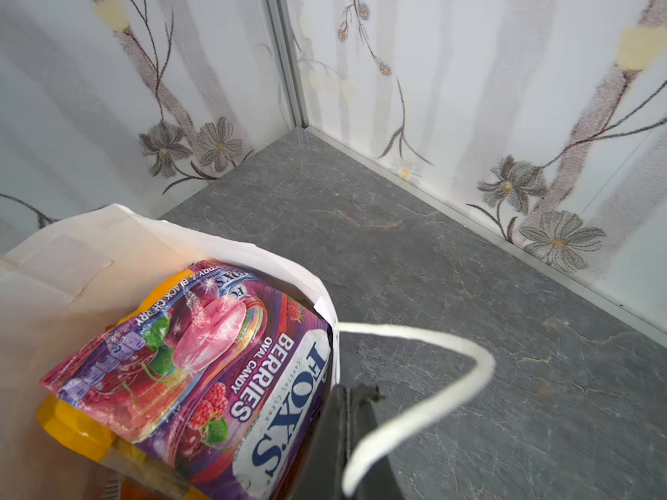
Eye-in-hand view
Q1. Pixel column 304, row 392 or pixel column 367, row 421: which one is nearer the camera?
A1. Pixel column 367, row 421.

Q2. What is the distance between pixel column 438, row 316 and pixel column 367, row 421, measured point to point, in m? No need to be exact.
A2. 0.36 meters.

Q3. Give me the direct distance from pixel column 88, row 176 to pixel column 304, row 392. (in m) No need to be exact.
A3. 0.56 meters.

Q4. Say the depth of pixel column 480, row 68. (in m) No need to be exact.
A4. 0.36 meters.

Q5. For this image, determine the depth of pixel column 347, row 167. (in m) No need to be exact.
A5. 0.59 meters.

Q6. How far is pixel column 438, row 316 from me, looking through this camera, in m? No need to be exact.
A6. 0.41 meters.

